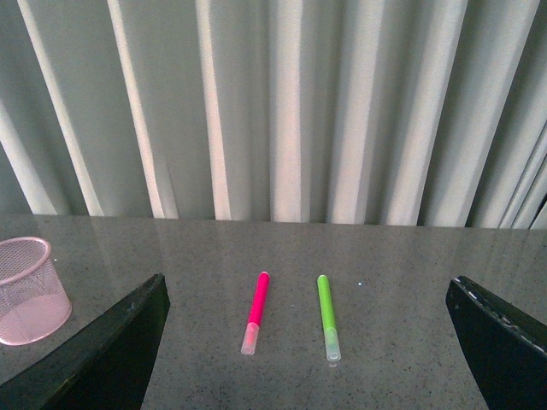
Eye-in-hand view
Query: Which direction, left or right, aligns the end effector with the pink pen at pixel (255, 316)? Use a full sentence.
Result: Relative to the end effector, the pink pen at pixel (255, 316) falls on the left.
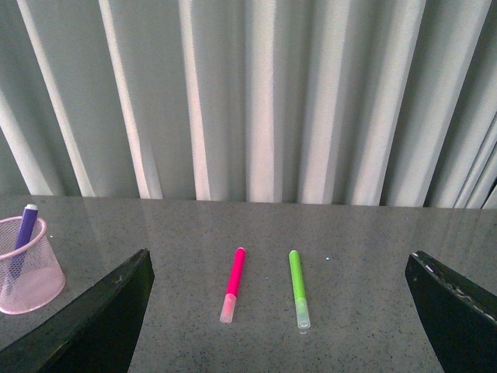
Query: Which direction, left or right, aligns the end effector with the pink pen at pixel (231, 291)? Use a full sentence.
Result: Relative to the end effector, the pink pen at pixel (231, 291) falls on the left.
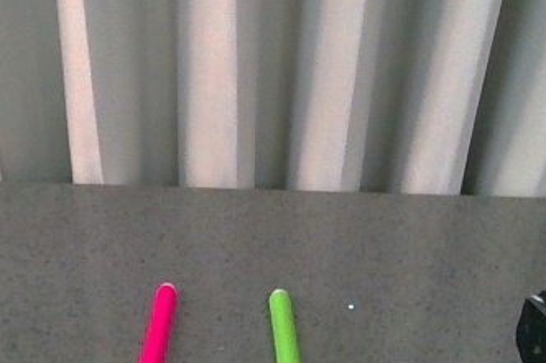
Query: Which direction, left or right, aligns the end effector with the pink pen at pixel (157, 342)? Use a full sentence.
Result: Relative to the end effector, the pink pen at pixel (157, 342) falls on the left.
